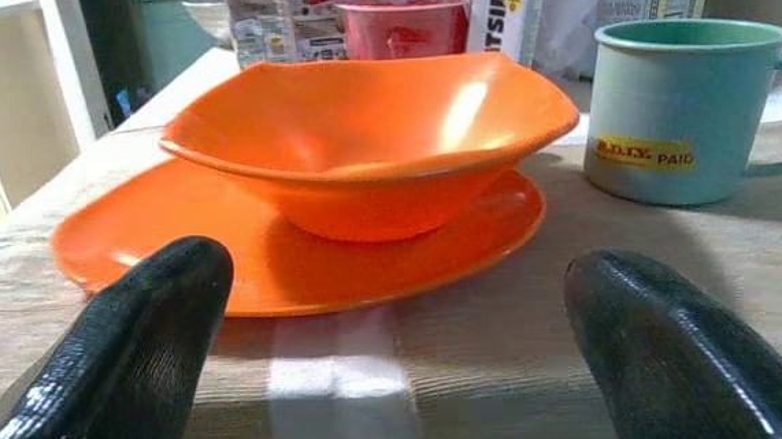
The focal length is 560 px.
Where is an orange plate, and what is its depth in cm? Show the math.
Location: (292, 272)
Opposite edges: (55, 233), (517, 248)
Apparent span = √((517 − 55)² + (248 − 233)²) = 462 px
True span ≈ 20.0 cm
Distance = focal length × true span ÷ apparent span = 560 × 20.0 ÷ 462 = 24.2 cm
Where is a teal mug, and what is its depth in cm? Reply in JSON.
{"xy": [679, 84], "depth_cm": 24.7}
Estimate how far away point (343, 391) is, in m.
0.18
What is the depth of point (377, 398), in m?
0.18
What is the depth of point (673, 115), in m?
0.25
